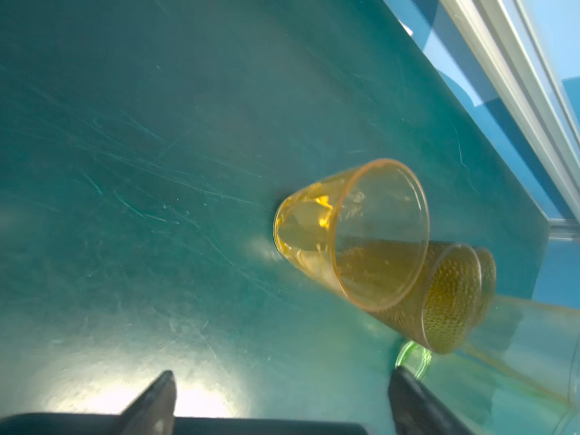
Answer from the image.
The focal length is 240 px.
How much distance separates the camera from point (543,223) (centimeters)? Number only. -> 51.4
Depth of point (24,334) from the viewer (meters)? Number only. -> 0.128
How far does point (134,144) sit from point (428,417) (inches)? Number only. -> 7.5
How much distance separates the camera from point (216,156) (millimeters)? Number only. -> 182
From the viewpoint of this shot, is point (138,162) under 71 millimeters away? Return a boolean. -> False
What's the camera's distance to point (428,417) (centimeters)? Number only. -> 6.6
